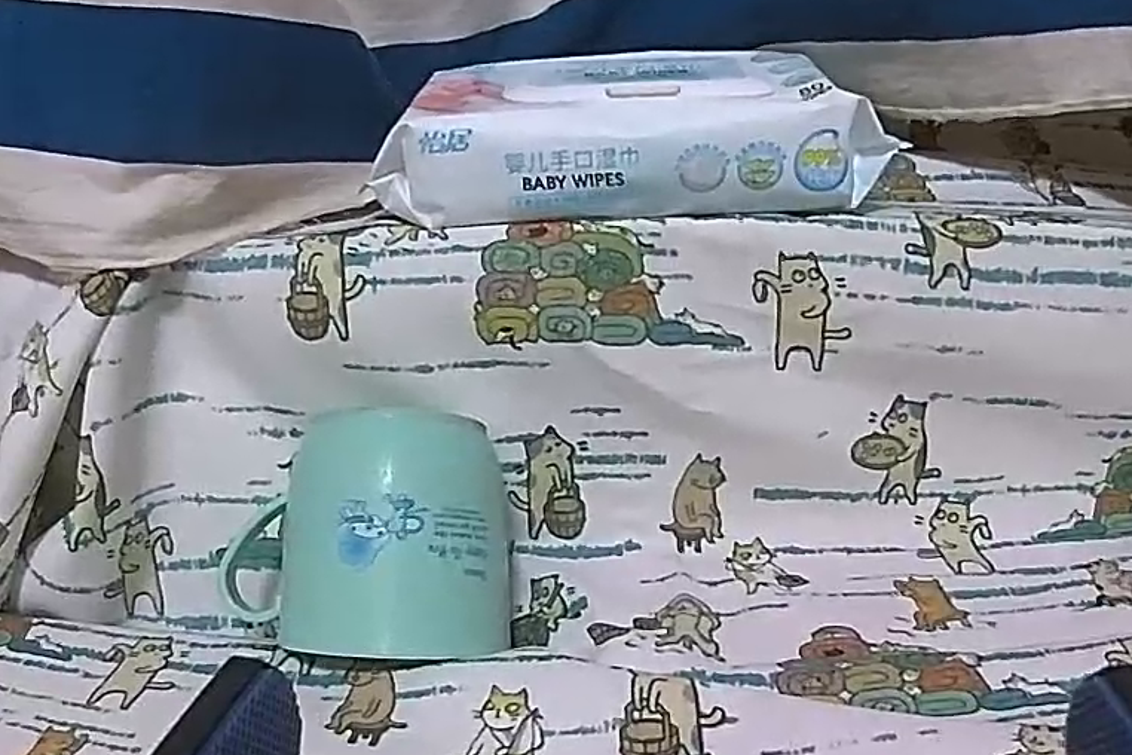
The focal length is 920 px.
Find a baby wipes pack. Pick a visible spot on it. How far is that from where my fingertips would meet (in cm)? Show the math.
Where the fingertips would meet: at (675, 641), depth ≈ 13.1 cm
Baby wipes pack: at (593, 131), depth ≈ 35.1 cm
Forward = object depth - fingertip depth = 35.1 - 13.1 = 22.0 cm
Right of the fingertips ≈ -3.3 cm
Down from the fingertips ≈ -14.3 cm
Total distance = √(forward² + right² + down²) = √(22.0² + (-3.3)² + (-14.3)²) = 26.4 cm
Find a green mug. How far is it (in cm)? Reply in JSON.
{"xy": [386, 534], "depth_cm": 30.4}
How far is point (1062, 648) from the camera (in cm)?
31.6
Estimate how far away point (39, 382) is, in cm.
31.5
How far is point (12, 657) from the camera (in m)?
0.298
